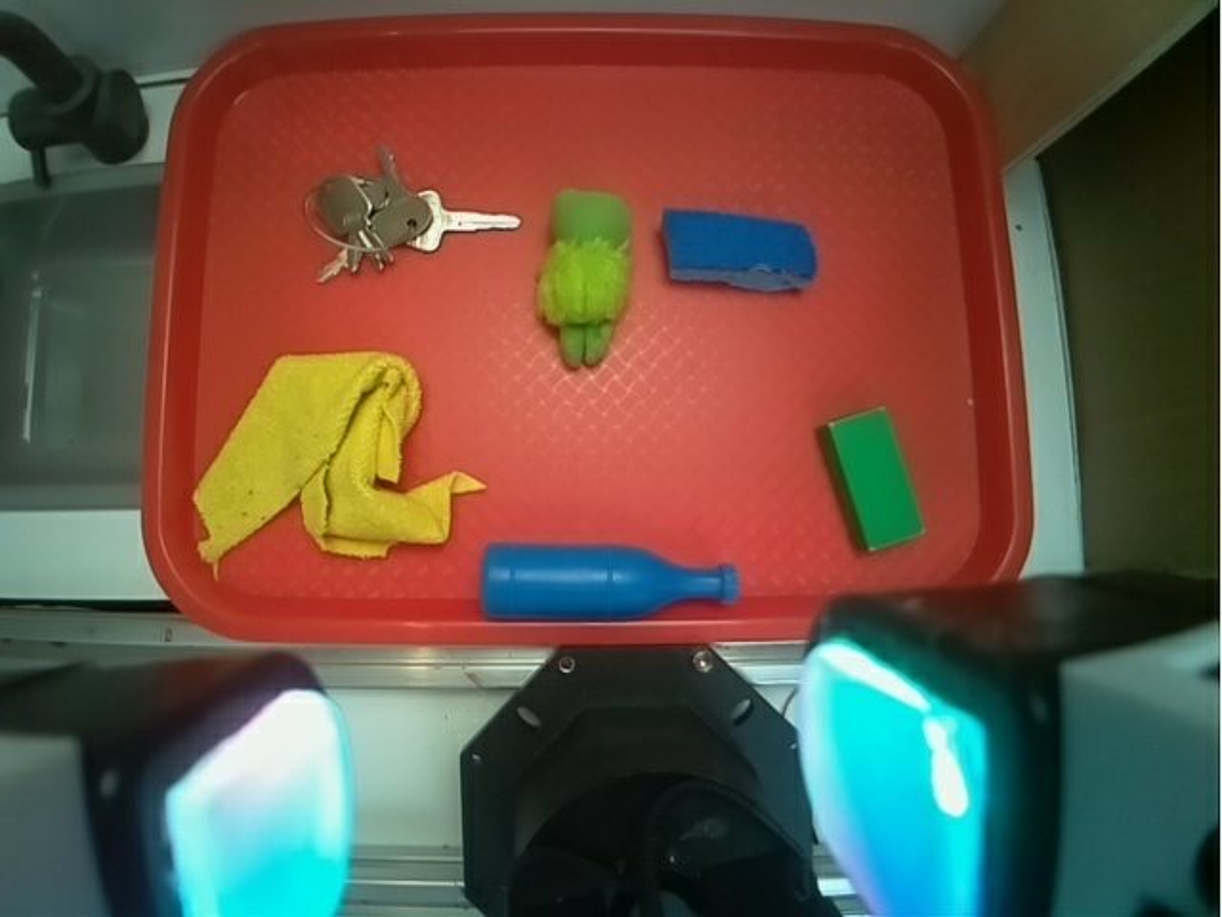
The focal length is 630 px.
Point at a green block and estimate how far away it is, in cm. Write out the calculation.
Location: (871, 476)
Opposite edges: (851, 417), (892, 546)
Apparent size = sqrt((892 - 851)^2 + (546 - 417)^2) = 135 px
True size: about 6.2 cm
Distance from the camera = focal length * true size / apparent size = 630 * 6.2 / 135 = 28.9 cm
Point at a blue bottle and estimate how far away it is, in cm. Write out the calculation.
Location: (596, 581)
Opposite edges: (482, 582), (739, 582)
Apparent size = 739 - 482 = 257 px
True size: about 11.2 cm
Distance from the camera = focal length * true size / apparent size = 630 * 11.2 / 257 = 27.5 cm
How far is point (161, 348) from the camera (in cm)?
29.0
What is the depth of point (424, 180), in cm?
31.0
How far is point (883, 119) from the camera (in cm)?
31.4
